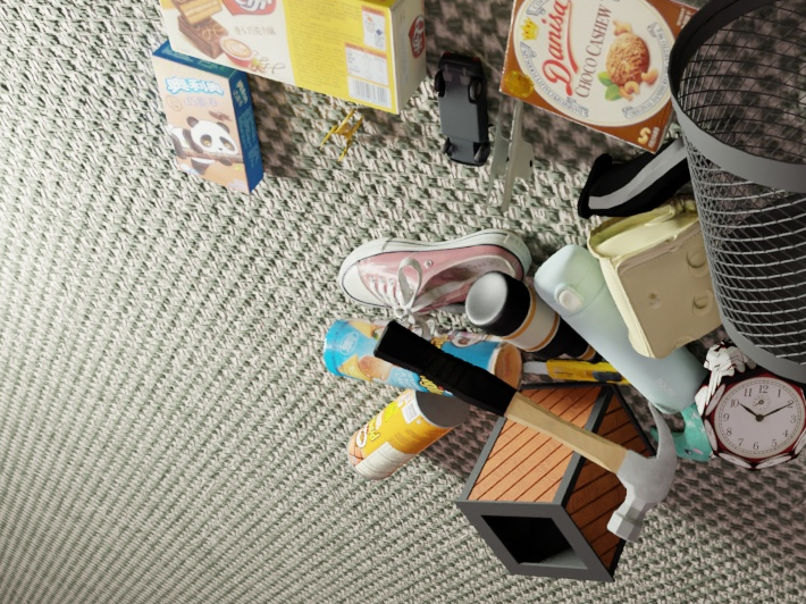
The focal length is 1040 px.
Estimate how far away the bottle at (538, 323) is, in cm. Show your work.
Opposite edges: (469, 290), (599, 358)
Actual size across the view ≈ 14.9 cm
Size in the image = √((599 - 469)² + (358 - 290)²) = 147 px
Distance from the camera = focal length · actual size / size in the image = 1040 · 14.9 / 147 = 105.4 cm
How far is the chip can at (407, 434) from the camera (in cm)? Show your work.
Opposite edges: (355, 471), (456, 398)
Actual size across the view ≈ 15.9 cm
Size in the image = √((456 - 355)² + (471 - 398)²) = 125 px
Distance from the camera = focal length · actual size / size in the image = 1040 · 15.9 / 125 = 132.3 cm
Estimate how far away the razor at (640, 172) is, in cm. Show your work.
Opposite edges: (579, 195), (689, 169)
Actual size across the view ≈ 9.7 cm
Size in the image = √((689 - 579)² + (195 - 169)²) = 113 px
Distance from the camera = focal length · actual size / size in the image = 1040 · 9.7 / 113 = 89.3 cm
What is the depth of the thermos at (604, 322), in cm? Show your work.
Opposite edges: (548, 258), (693, 402)
Actual size across the view ≈ 20.3 cm
Size in the image = √((693 - 548)² + (402 - 258)²) = 204 px
Distance from the camera = focal length · actual size / size in the image = 1040 · 20.3 / 204 = 103.5 cm
